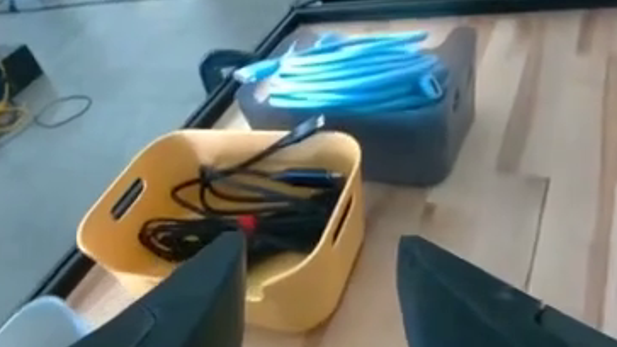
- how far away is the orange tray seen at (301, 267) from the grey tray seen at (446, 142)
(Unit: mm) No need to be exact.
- 194 mm
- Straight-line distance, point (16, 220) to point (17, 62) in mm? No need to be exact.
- 1691 mm
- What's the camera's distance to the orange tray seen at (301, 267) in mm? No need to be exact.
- 337 mm
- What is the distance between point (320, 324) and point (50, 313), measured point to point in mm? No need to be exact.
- 188 mm
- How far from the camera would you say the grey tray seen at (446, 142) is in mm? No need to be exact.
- 466 mm
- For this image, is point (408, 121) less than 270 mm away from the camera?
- no
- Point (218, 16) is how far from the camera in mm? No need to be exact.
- 3595 mm
